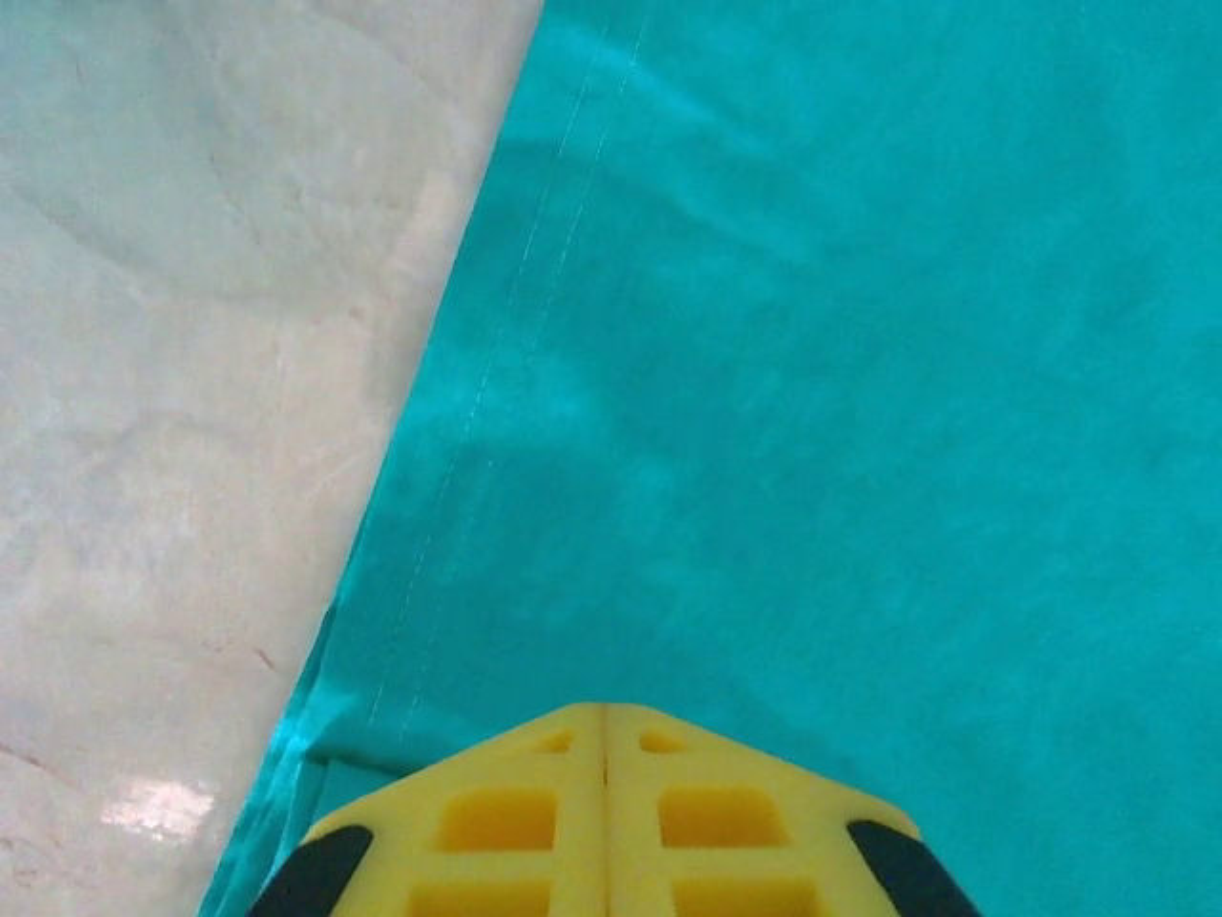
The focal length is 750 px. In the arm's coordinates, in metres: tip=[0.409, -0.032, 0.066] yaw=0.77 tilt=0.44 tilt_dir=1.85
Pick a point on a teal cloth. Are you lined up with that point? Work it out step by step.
Teal cloth: pixel (808, 438)
Where the gripper would land: (551, 637)
Gap right in the image ≈ 0.049 m
Gap up in the image ≈ 0.036 m
Image right, in the arm's axes = (cos(yaw), sin(yaw)) = (cos(0.77), sin(0.77)) = (0.718, 0.696)
Image up, in the arm's axes = (-sin(yaw), cos(yaw)) = (-0.696, 0.718)
Move = gap right * image right + gap up * image up = 0.049 * (0.718, 0.696) + 0.036 * (-0.696, 0.718) = (0.010, 0.060) m
New position = tip + move = (0.409, -0.032) + (0.010, 0.060) = (0.419, 0.028) m
Length of the move = sqrt(0.010^2 + 0.060^2) = 0.061 m
Lined up (within 0.02 m)? 0.061 >= 0.02, so no
